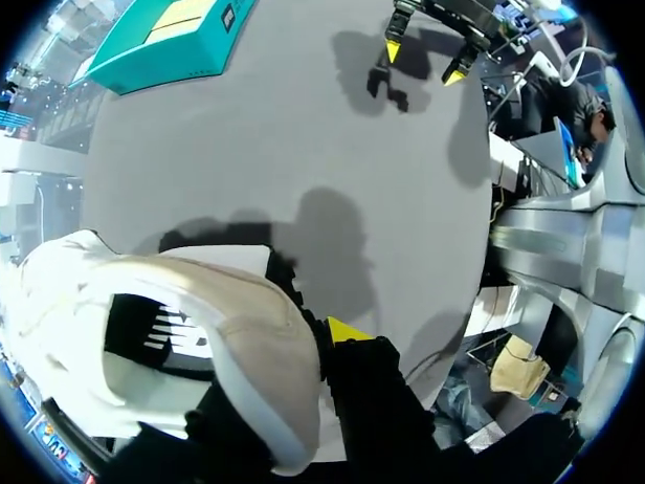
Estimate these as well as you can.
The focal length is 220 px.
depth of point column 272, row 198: 348 millimetres.
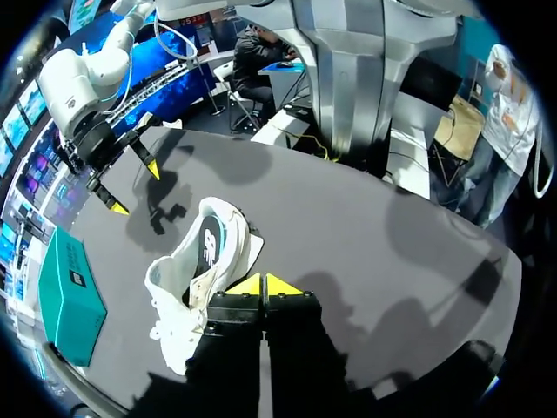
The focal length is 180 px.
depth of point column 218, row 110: 2220 millimetres.
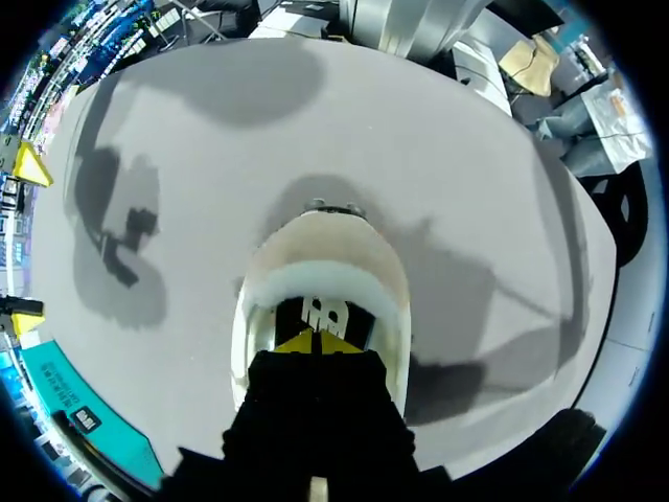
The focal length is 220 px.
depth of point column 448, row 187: 171 millimetres.
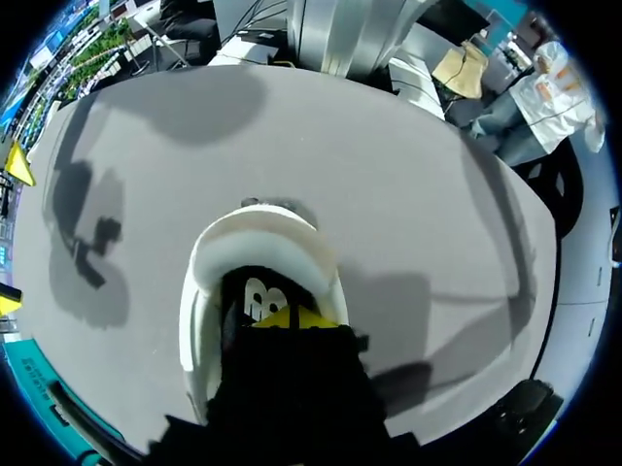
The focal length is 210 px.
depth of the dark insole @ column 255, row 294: 117 millimetres.
